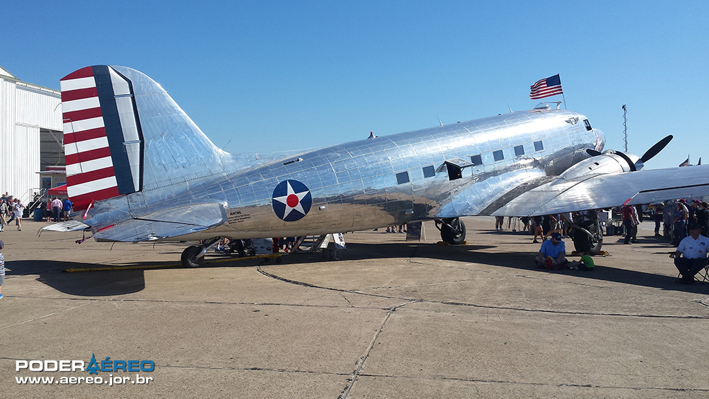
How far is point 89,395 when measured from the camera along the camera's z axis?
4699 mm

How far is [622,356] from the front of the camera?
18.9 ft

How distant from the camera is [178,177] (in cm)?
1146

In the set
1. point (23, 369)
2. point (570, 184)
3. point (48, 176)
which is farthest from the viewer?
point (48, 176)

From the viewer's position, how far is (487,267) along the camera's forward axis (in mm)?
12836

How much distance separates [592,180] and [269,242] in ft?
32.5

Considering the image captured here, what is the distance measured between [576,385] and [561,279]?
647 centimetres

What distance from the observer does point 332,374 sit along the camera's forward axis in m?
5.23

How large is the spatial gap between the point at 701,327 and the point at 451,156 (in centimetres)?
892

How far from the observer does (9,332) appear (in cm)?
666

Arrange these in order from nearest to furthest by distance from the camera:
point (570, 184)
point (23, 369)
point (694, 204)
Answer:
1. point (23, 369)
2. point (570, 184)
3. point (694, 204)

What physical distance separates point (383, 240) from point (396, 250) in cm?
474

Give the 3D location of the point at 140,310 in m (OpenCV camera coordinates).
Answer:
(-3.47, 1.80, 7.95)

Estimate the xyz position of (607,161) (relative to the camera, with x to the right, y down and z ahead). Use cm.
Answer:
(852, -129, 1655)

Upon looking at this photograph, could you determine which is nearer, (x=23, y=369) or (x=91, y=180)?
(x=23, y=369)

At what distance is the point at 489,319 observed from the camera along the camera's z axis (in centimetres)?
750

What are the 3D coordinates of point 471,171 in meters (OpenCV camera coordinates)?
(3.68, -0.88, 15.41)

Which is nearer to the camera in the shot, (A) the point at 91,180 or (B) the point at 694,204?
(A) the point at 91,180

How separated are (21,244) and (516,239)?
68.9 feet

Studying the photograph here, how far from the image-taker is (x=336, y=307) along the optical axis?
8.32 m

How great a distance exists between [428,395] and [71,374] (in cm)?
374

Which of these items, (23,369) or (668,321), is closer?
(23,369)

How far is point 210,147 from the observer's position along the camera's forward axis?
40.1ft
